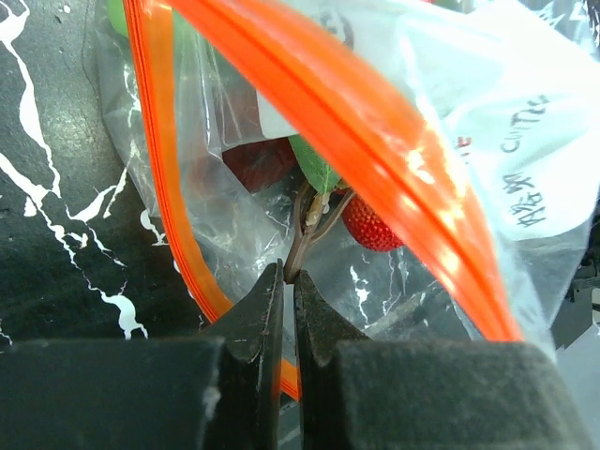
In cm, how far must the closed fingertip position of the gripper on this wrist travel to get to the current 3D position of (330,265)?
7.9

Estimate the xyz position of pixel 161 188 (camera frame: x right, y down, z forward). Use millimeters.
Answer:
(-53, -16, 148)

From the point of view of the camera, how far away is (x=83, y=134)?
0.155m

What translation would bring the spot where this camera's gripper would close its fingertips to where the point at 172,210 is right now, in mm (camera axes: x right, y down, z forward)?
(-49, -26, 5)

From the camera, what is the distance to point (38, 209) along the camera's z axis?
0.149 meters

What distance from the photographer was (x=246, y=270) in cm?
19.5

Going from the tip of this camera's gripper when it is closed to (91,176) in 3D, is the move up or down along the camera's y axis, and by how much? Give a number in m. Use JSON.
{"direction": "up", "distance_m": 0.041}

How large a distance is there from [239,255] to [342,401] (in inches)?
6.40

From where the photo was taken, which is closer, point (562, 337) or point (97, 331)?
point (97, 331)

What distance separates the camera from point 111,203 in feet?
0.532

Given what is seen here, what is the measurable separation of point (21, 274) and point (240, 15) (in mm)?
139

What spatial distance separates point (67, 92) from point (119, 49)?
0.096ft

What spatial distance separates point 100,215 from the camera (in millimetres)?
161

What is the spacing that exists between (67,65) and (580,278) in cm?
45.8

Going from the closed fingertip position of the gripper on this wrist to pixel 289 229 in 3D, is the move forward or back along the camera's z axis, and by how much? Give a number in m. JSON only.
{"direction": "forward", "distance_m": 0.058}

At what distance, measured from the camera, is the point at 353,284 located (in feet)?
0.768

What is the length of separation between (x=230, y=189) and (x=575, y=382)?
44.9 cm

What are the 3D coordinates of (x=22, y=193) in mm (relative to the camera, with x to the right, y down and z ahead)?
(-109, -14, 146)

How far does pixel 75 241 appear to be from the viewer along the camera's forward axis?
0.513 ft

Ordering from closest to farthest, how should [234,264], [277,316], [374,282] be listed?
[277,316] < [234,264] < [374,282]

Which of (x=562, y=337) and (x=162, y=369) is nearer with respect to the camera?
(x=162, y=369)

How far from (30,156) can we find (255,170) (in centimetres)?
9.2

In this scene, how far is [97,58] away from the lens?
156 millimetres

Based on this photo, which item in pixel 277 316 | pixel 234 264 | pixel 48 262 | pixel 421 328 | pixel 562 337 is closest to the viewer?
pixel 277 316

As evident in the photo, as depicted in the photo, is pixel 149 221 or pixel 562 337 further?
pixel 562 337

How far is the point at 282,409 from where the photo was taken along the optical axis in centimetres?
21.4

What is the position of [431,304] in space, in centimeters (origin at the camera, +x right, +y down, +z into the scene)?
(10.3, 5.7, 27.4)
